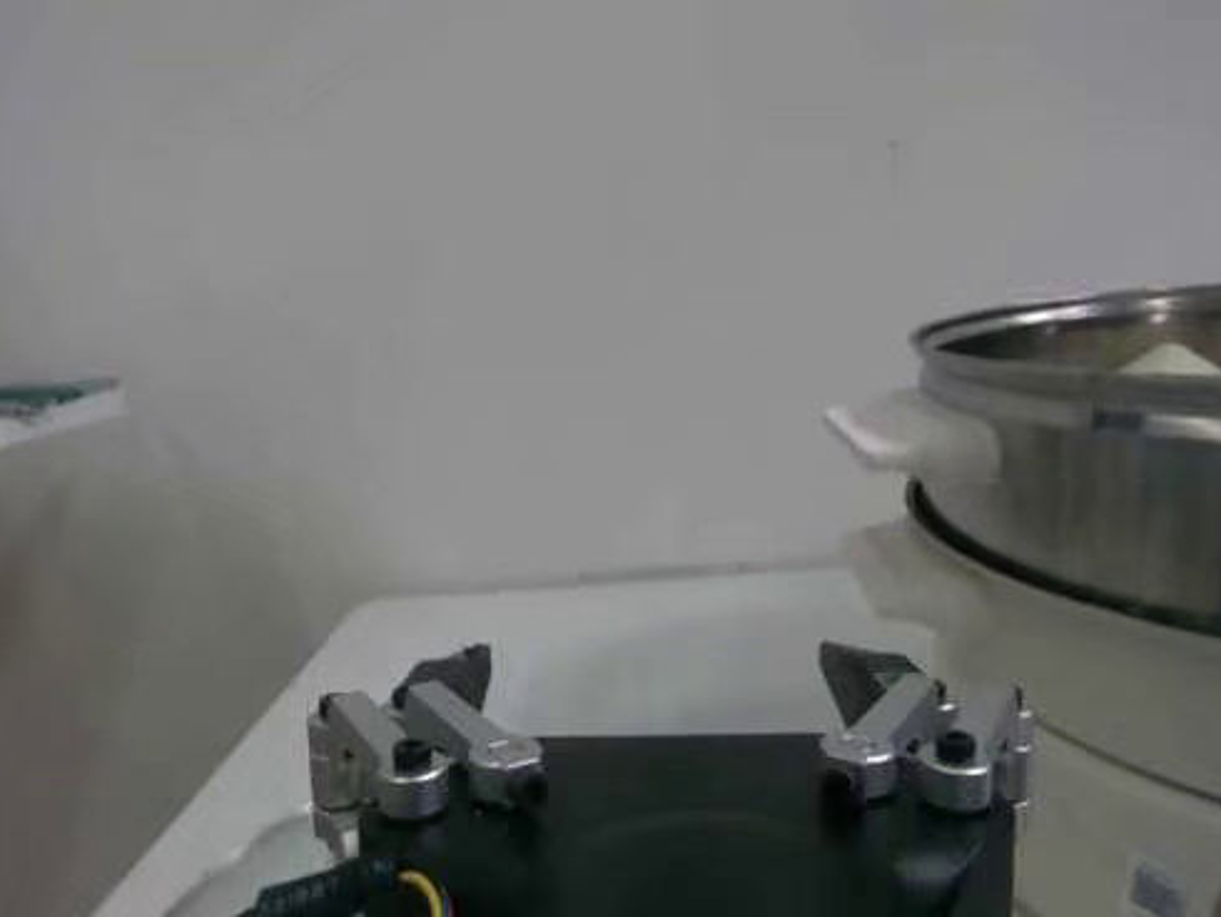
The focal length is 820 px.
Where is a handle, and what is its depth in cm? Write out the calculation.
Position in the image: (915, 437)
Edges: (830, 430), (994, 438)
Size in the image = sqrt((994 - 830)**2 + (438 - 430)**2) = 164 px
Real size ~ 6.3 cm
Distance = focal length * real size / size in the image = 820 * 6.3 / 164 = 31.5 cm
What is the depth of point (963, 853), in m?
0.133
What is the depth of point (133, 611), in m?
0.722
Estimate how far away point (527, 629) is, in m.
0.624
